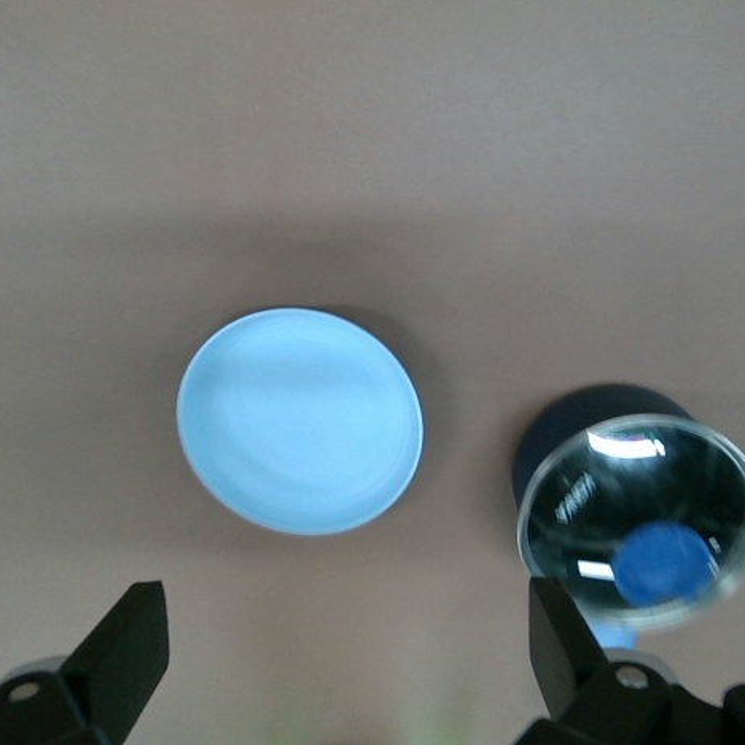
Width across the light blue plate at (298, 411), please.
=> 19.7 centimeters
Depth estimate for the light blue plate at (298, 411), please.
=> 51.3 centimeters
